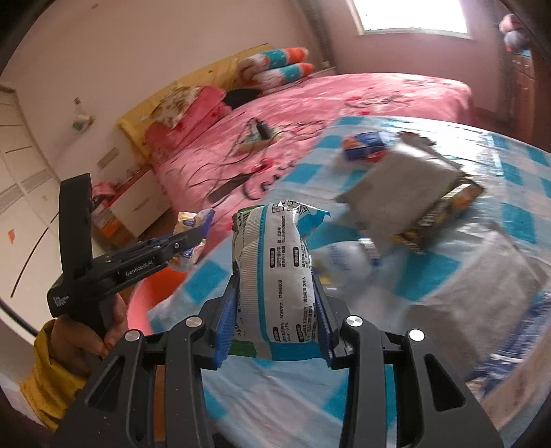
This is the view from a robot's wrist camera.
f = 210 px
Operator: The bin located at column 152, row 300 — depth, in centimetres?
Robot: 41.9 cm
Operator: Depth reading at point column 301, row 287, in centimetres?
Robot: 9.8 cm
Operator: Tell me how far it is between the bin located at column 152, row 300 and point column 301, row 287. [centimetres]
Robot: 46.8 cm
